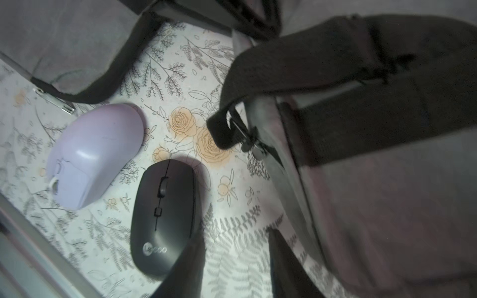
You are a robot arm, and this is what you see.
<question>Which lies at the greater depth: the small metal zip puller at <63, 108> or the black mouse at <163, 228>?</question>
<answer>small metal zip puller</answer>
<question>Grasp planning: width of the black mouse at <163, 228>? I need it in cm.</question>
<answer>5.6</answer>
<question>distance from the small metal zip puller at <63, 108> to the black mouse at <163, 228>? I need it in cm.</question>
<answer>18.4</answer>
